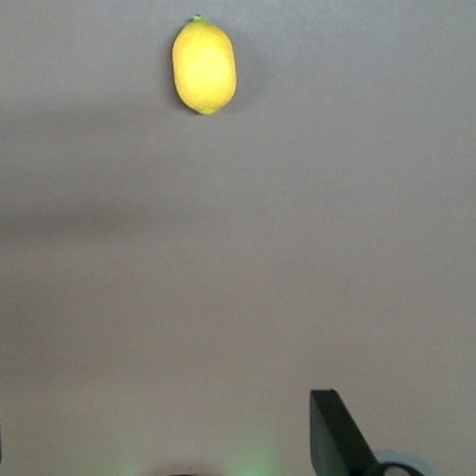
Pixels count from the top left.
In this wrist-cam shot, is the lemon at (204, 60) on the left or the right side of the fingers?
Confirmed: right.
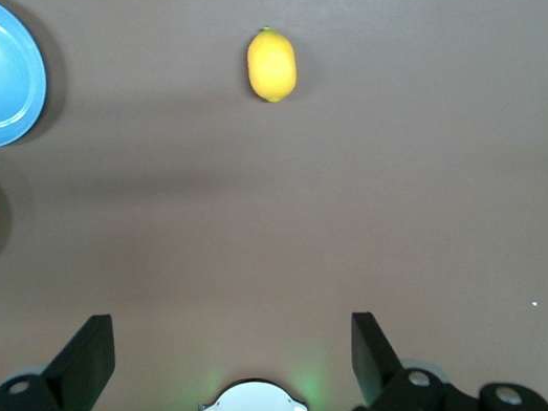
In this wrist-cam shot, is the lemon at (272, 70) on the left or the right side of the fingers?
Confirmed: right.
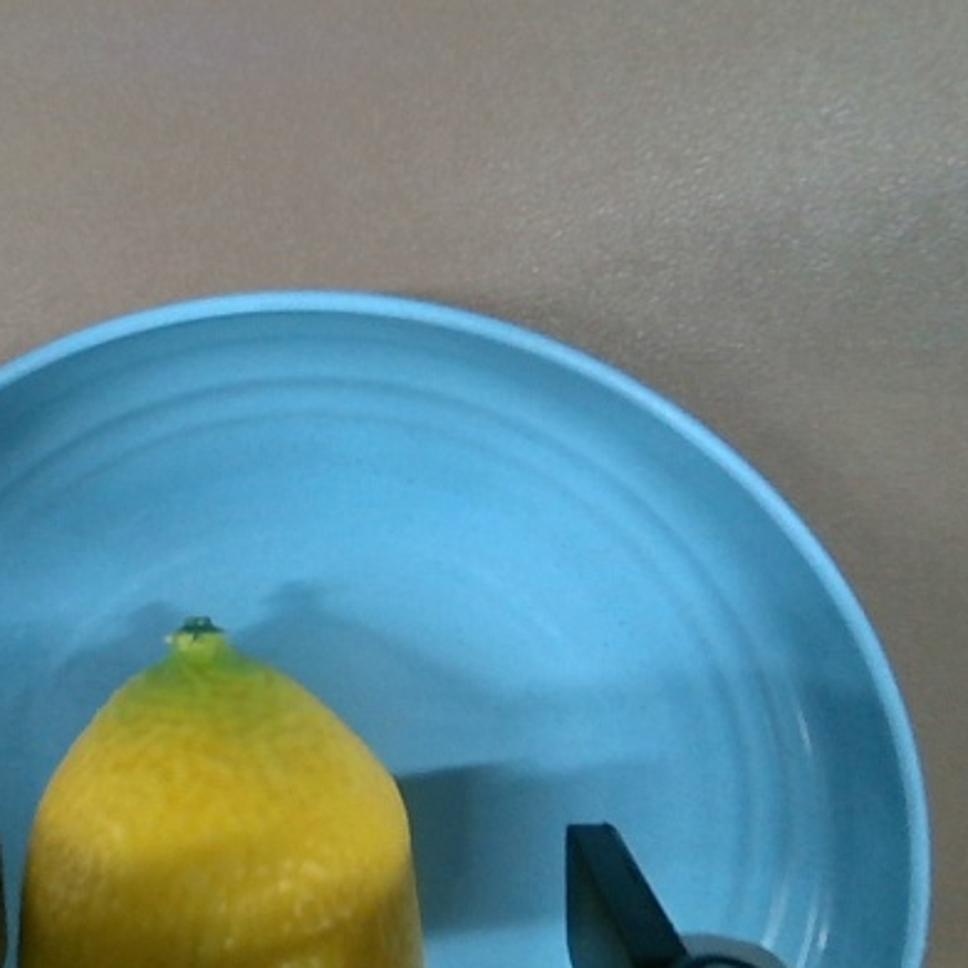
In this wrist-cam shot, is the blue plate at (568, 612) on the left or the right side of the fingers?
Confirmed: right.
